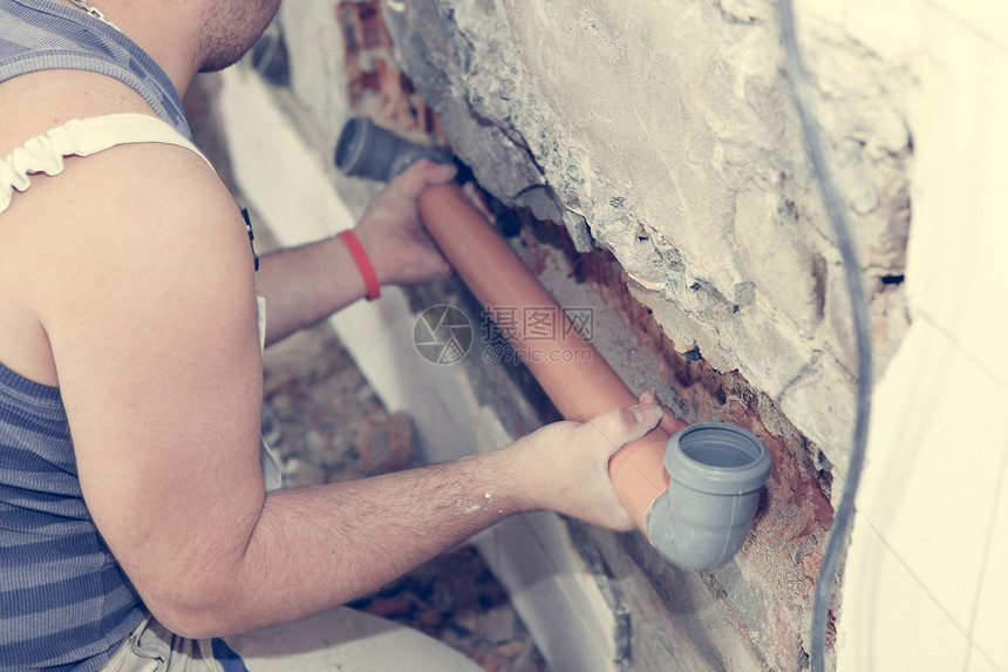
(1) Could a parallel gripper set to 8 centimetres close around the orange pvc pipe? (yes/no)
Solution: Yes
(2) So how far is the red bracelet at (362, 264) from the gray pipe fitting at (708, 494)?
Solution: Approximately 52.4 centimetres
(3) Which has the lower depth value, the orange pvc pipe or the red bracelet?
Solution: The orange pvc pipe
